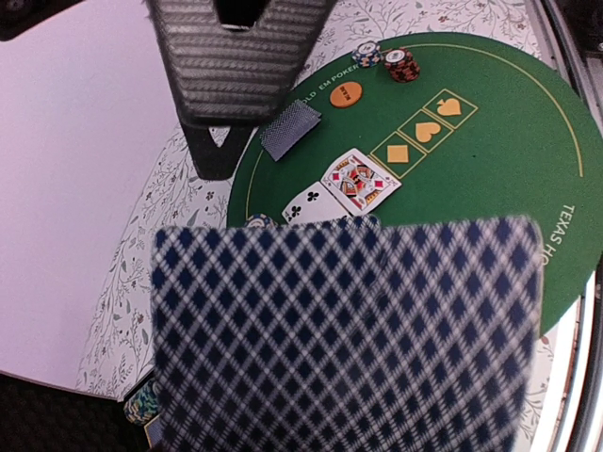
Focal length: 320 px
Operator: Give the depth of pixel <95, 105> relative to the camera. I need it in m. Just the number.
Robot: 0.514
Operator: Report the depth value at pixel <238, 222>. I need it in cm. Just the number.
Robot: 43.0
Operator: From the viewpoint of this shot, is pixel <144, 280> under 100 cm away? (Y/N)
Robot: Y.
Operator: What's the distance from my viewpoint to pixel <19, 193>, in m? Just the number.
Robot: 0.410
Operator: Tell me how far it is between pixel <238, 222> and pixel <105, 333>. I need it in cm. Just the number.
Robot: 34.5
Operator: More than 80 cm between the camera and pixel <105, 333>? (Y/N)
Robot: N.
